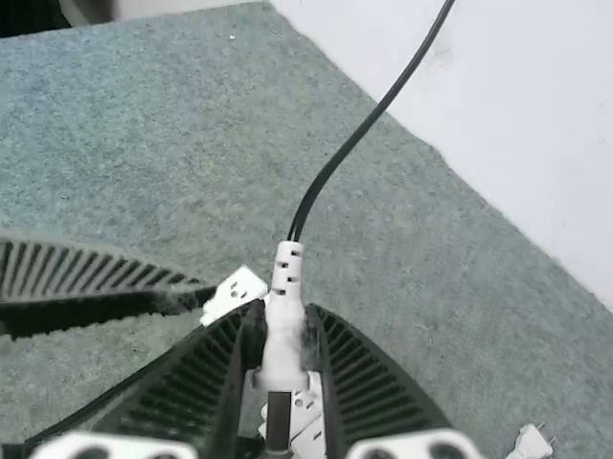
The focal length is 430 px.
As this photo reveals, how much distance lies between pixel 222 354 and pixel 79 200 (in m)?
0.342

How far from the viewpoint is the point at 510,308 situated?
1.327 feet

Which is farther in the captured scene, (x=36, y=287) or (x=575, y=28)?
(x=575, y=28)

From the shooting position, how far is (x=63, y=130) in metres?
0.423

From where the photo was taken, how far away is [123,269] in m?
0.127

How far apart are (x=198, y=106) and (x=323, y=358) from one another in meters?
0.433

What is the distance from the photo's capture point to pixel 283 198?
0.428 meters

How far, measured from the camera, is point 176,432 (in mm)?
75

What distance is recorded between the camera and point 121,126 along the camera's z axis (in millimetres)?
441

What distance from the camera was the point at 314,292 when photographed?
373 millimetres

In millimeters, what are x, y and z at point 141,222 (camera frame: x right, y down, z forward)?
(-152, -7, 379)

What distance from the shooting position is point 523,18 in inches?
14.69

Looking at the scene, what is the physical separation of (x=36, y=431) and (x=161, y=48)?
434 millimetres

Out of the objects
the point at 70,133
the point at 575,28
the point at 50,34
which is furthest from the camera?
the point at 50,34

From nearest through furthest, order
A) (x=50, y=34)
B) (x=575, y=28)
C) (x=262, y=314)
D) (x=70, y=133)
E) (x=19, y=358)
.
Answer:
(x=262, y=314) < (x=19, y=358) < (x=575, y=28) < (x=70, y=133) < (x=50, y=34)

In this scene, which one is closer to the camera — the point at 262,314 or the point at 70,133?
the point at 262,314

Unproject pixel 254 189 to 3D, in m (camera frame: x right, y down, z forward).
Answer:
(-0.060, -0.040, 0.426)

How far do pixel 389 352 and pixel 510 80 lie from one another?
27.5cm

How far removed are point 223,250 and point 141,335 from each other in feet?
0.316

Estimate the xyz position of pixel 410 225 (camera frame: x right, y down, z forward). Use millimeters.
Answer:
(97, -5, 441)

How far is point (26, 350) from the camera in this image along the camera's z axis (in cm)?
30.0

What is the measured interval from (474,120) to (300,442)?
1.164 feet

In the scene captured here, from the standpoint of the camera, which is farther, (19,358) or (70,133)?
(70,133)
